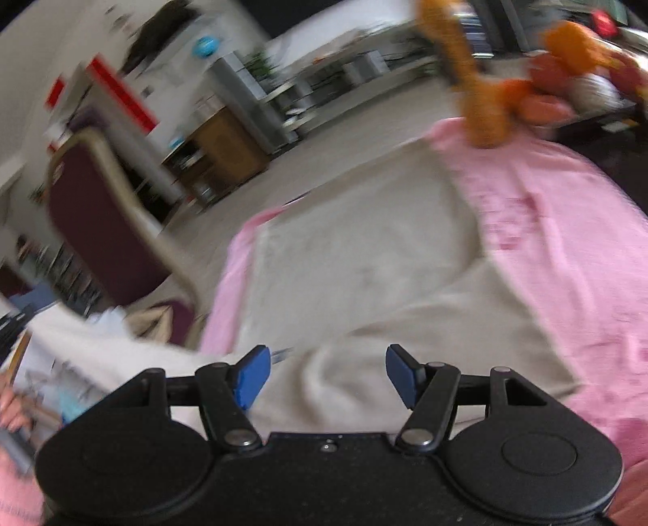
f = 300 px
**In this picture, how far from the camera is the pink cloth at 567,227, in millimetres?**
271 millimetres

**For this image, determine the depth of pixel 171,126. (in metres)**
2.264 metres

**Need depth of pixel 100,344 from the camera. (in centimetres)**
43.1 centimetres

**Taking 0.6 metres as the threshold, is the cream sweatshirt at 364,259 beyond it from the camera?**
No

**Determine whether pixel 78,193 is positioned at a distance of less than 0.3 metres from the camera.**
No

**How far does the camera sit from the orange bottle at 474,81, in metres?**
0.343 metres

